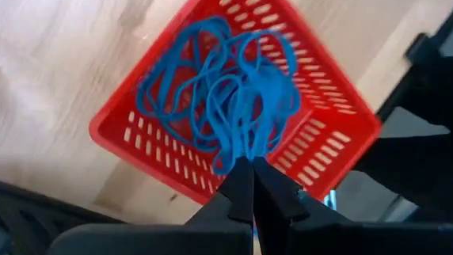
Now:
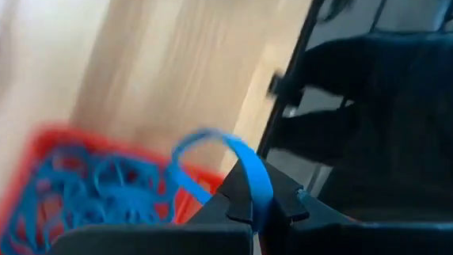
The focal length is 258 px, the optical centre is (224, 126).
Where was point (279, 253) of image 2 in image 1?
on the gripper
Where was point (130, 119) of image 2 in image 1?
hidden
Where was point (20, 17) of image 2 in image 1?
out of view
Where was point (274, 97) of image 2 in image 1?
[410, 62]
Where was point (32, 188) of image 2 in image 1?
[176, 53]
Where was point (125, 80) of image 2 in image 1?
out of view
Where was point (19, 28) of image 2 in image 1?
out of view
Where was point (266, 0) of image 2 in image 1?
out of view
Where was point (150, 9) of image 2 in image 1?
out of view
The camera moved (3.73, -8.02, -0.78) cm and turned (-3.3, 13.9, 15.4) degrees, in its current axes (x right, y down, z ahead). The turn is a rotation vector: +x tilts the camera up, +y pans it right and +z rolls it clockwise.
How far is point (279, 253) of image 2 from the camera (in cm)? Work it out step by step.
Same point in image 1: it moves with the camera, so can't triangulate
Depth ≈ 6.6 cm
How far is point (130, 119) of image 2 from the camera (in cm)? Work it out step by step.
Same point in image 1: hidden, so can't triangulate
Depth ≈ 19.0 cm
